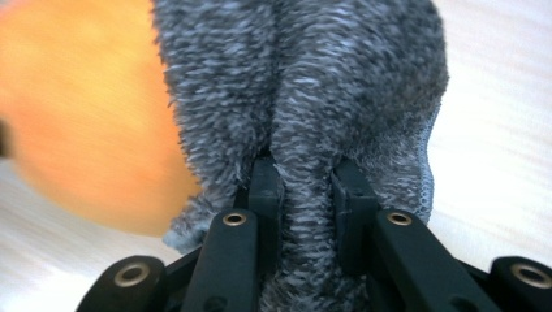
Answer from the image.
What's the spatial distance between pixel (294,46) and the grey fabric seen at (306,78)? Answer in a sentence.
They're about 0.010 m apart.
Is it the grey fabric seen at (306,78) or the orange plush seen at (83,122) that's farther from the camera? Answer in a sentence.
The orange plush is the farther one.
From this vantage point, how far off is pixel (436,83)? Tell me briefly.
0.096 m.
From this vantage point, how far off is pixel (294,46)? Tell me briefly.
0.081 m or so.
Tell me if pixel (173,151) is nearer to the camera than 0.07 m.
nope
